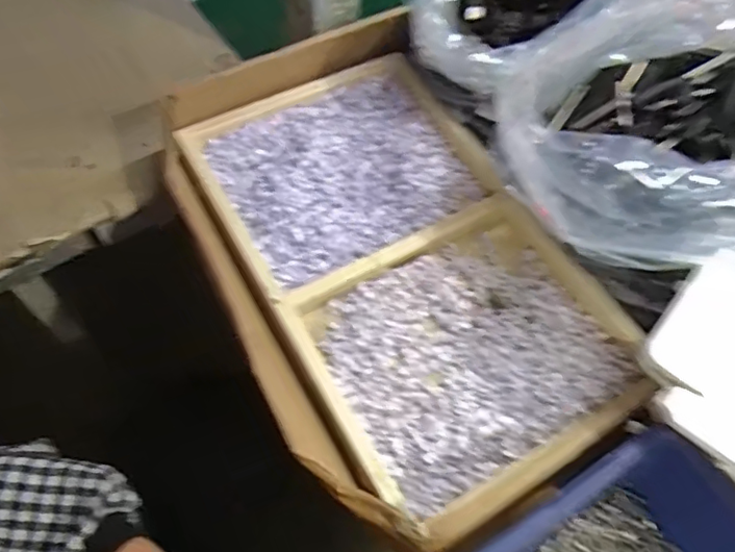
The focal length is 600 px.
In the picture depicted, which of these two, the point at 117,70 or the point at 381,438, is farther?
the point at 117,70

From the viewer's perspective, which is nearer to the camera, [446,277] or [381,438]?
[381,438]

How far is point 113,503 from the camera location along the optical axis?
32.3cm

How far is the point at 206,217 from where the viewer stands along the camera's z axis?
1.345 feet

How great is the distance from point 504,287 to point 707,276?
0.13 m

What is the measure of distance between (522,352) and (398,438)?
0.10 metres

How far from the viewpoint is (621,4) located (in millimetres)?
358

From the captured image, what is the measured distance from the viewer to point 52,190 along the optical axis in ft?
1.48

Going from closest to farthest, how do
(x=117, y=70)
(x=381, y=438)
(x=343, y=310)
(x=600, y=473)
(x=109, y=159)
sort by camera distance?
1. (x=600, y=473)
2. (x=381, y=438)
3. (x=343, y=310)
4. (x=109, y=159)
5. (x=117, y=70)

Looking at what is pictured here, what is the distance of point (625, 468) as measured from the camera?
304mm

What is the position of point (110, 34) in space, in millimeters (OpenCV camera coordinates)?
(-279, -262, 650)

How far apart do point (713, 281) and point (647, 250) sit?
3.6 centimetres

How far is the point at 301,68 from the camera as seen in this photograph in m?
0.46

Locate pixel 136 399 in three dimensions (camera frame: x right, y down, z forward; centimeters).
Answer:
(-30.0, 16.0, 77.5)

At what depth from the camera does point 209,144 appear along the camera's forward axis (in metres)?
0.45

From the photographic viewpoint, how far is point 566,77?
37.9 cm

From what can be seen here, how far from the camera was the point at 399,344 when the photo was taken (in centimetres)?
38.6

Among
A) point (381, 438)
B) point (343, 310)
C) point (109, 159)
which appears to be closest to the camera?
point (381, 438)

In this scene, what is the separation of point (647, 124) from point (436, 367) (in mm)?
225

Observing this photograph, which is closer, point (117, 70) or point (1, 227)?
point (1, 227)

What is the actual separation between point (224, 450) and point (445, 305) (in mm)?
569

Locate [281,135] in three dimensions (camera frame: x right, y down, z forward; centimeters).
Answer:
(-6.6, -10.7, 45.9)

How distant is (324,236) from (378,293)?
0.06 metres
